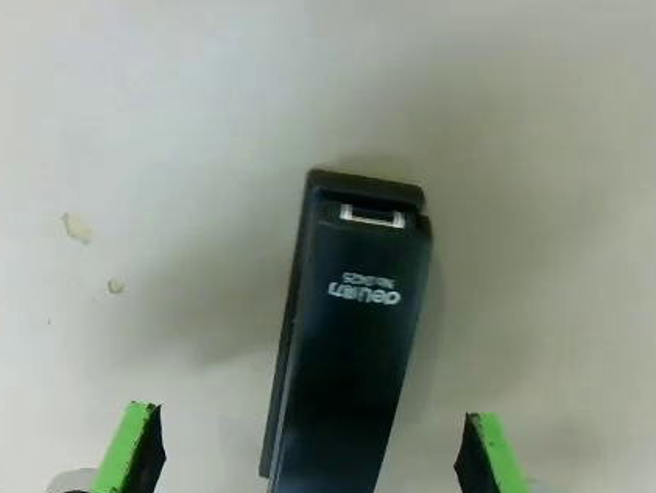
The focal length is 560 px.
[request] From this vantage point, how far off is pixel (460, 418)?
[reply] About 197 millimetres
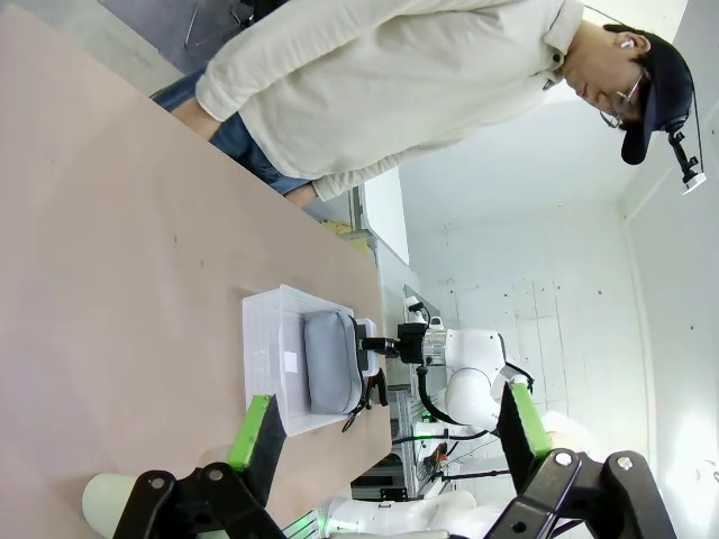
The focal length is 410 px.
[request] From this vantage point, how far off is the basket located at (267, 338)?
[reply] About 561 millimetres
